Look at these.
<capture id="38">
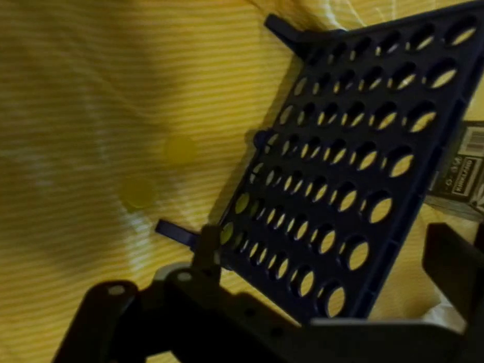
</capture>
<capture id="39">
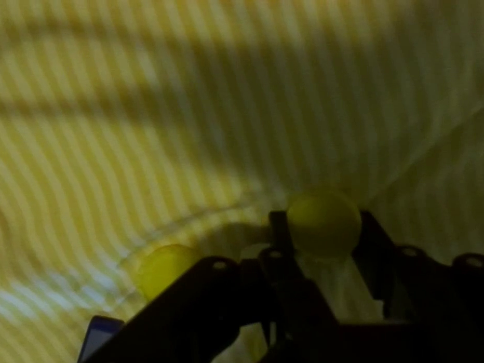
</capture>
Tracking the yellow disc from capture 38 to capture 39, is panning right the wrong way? no
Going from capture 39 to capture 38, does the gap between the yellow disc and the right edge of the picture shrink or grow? grow
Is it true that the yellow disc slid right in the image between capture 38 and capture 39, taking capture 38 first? yes
